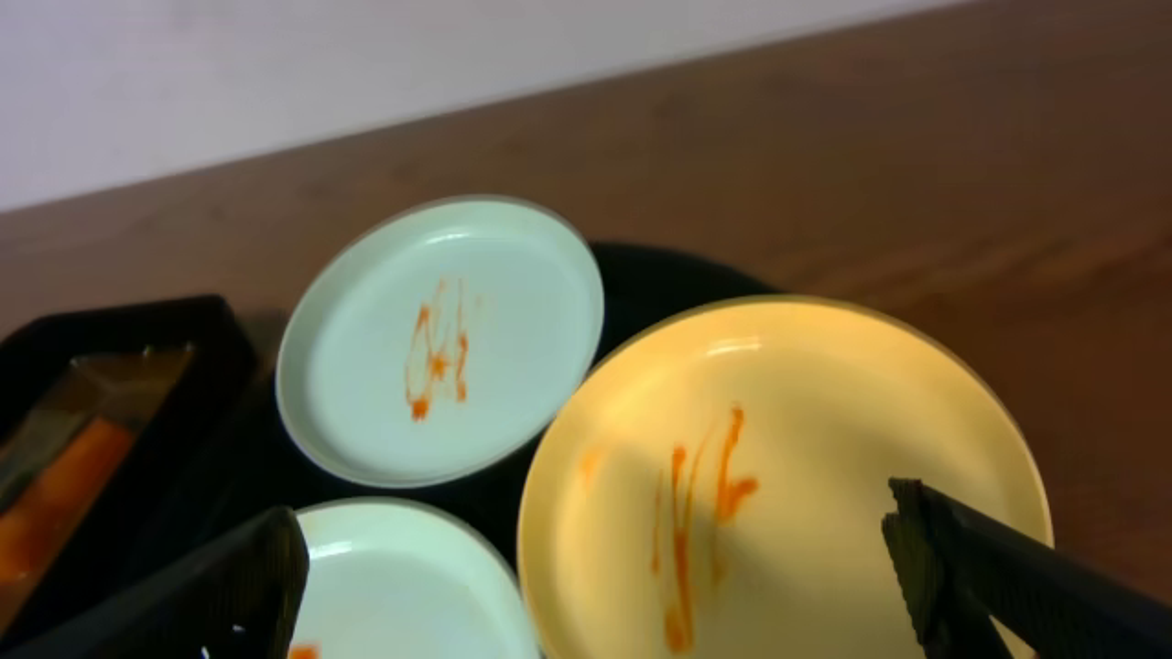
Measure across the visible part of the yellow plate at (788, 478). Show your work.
Physical span ~ 18.5 cm
Edges: (528, 477), (1039, 477)
Apparent span = 1039 - 528 = 511 px
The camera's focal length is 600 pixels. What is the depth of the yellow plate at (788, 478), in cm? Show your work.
Depth = focal length * physical span / apparent span = 600 * 18.5 / 511 = 21.7 cm
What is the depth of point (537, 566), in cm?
23.1
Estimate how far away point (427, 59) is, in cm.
55.4
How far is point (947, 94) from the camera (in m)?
0.410
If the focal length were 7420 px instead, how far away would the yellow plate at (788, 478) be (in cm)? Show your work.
Depth = focal length * physical span / apparent span = 7420 * 18.5 / 511 = 268.6 cm
